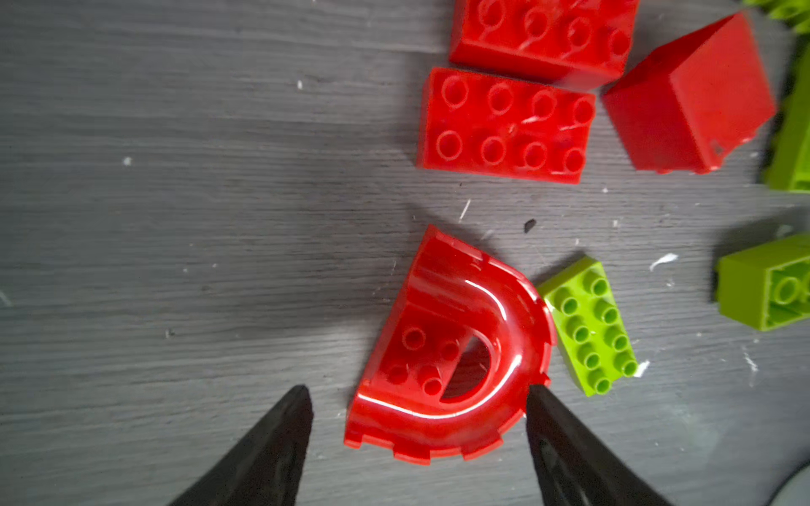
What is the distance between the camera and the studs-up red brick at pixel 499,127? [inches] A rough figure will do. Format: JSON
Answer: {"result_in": 4}
